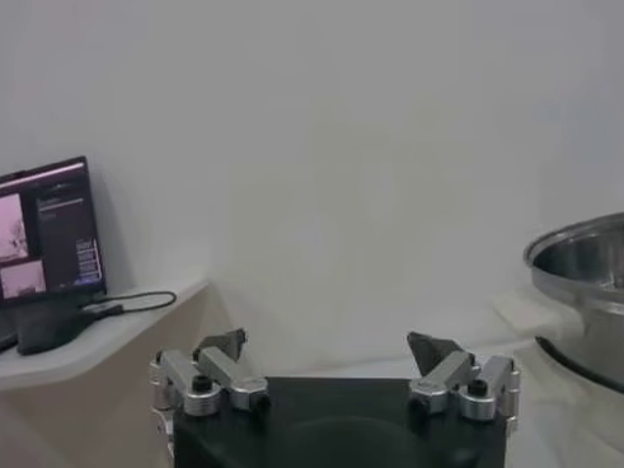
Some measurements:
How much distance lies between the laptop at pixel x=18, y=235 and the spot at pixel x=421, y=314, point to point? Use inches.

28.2in.

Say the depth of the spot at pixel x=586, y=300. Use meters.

0.282m.

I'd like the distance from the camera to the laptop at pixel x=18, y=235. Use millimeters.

741mm.

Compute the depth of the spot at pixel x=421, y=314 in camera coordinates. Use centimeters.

68.3cm.

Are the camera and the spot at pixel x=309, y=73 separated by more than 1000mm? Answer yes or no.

No.

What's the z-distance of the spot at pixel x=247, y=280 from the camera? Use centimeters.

72.5cm.

